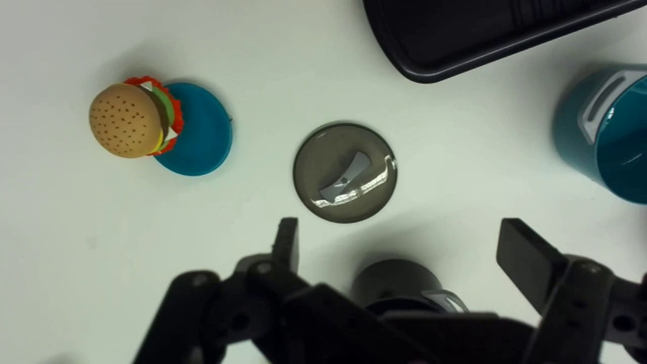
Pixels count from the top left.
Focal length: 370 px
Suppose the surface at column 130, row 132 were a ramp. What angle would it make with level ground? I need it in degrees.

16°.

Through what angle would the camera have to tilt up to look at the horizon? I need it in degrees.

70°.

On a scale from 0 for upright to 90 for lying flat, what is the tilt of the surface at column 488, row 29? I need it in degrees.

86°.

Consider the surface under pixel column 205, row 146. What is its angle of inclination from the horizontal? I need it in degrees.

5°.

